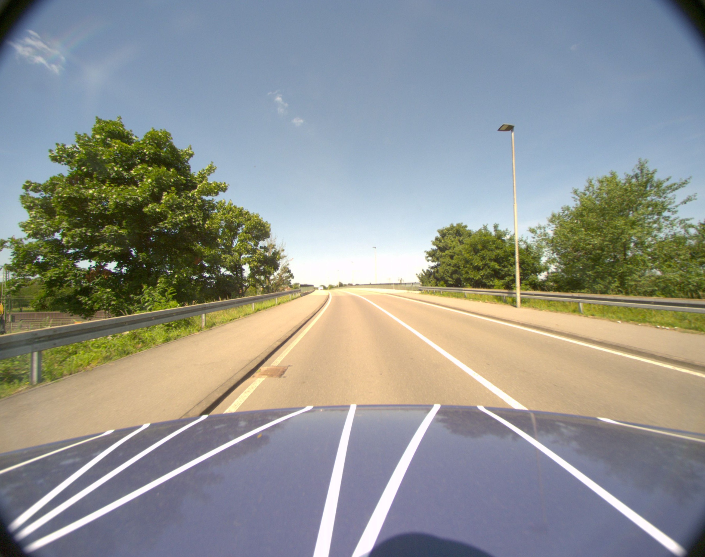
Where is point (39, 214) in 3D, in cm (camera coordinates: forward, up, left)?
(1007, 269, 1277)

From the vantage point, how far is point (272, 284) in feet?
90.9

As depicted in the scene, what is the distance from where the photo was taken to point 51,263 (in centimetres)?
1075

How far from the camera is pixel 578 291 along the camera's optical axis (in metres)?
12.1

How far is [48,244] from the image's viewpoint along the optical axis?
9172 millimetres

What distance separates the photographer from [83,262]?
38.4 feet

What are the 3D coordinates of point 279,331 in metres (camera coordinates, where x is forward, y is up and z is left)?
(7.72, -1.58, 2.33)

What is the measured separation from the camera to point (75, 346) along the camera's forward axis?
13.2 ft

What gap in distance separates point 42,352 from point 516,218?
1419 cm

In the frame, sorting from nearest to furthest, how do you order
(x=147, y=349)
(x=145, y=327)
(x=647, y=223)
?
(x=145, y=327)
(x=147, y=349)
(x=647, y=223)

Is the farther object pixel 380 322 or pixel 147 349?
pixel 380 322

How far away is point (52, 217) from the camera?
35.1 feet

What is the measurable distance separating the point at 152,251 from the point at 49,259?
3.58 meters

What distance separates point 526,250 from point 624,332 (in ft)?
43.4

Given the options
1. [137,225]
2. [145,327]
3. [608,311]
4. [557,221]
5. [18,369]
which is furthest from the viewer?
[557,221]

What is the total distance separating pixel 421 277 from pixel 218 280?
21667 millimetres

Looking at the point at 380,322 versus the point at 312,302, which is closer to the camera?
the point at 380,322

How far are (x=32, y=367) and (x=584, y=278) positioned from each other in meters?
17.5

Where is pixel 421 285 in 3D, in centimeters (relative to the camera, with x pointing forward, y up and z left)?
(2936, -47, -807)

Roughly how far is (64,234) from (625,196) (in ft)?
68.4

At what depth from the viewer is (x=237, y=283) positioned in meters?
19.6

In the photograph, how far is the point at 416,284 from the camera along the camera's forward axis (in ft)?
86.8

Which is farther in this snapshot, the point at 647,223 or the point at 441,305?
the point at 441,305
